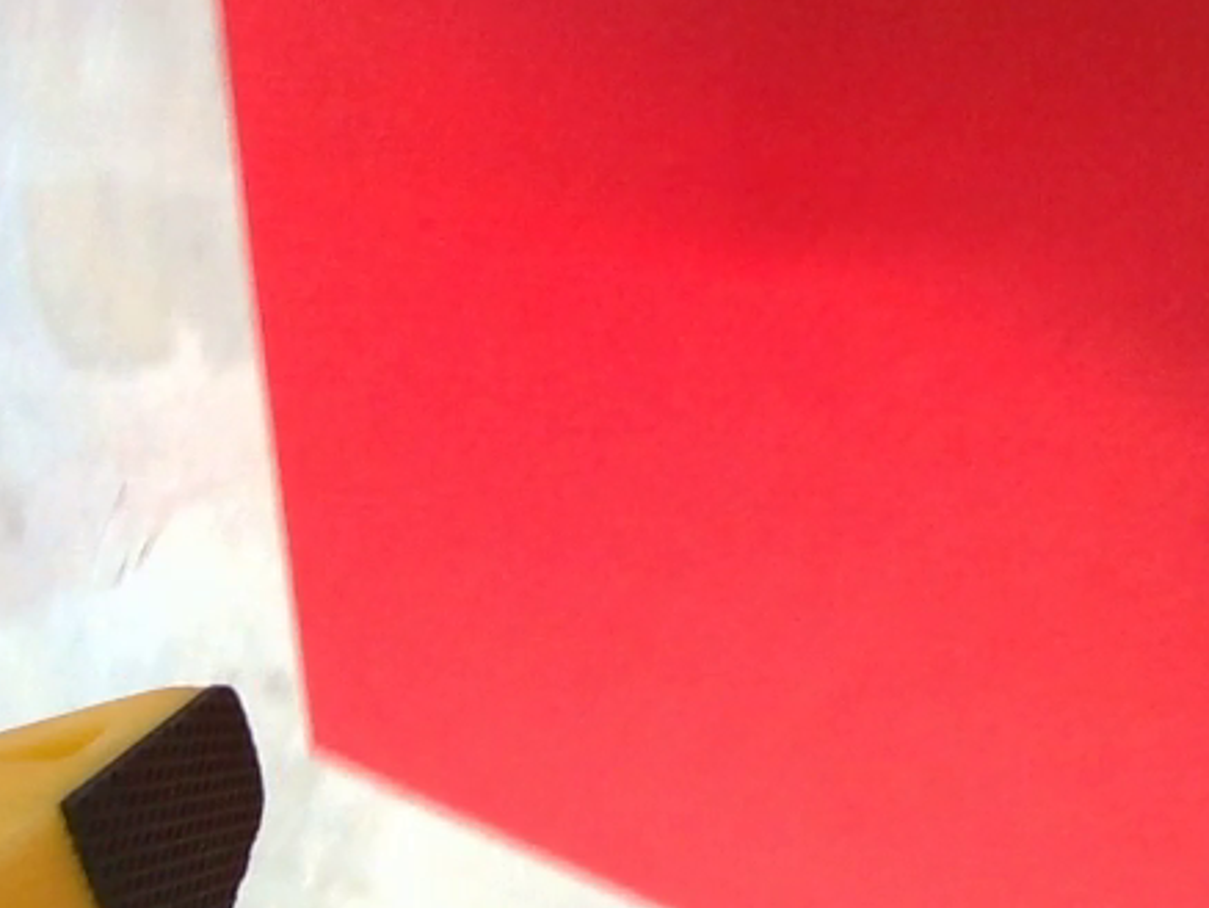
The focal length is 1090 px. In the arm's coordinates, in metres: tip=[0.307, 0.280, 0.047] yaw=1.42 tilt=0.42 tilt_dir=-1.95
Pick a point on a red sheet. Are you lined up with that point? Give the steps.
Red sheet: at (939, 194)
Going straight down, the gripper lands at: (872, 536)
Error right in the picture ≈ 0.006 m
Error up in the picture ≈ 0.040 m
Picture right, in the arm's axes = (cos(yaw), sin(yaw)) = (cos(1.42), sin(1.42)) = (0.150, 0.989)
Picture up, in the arm's axes = (-sin(yaw), cos(yaw)) = (-0.989, 0.150)
Move = error right * picture right + error up * picture up = 0.006 * (0.150, 0.989) + 0.040 * (-0.989, 0.150) = (-0.039, 0.012) m
New position = tip + move = (0.307, 0.280) + (-0.039, 0.012) = (0.268, 0.292) m
Length of the move = sqrt((-0.039)^2 + 0.012^2) = 0.041 m
Lined up (within 0.02 m)? 0.041 >= 0.02, so no
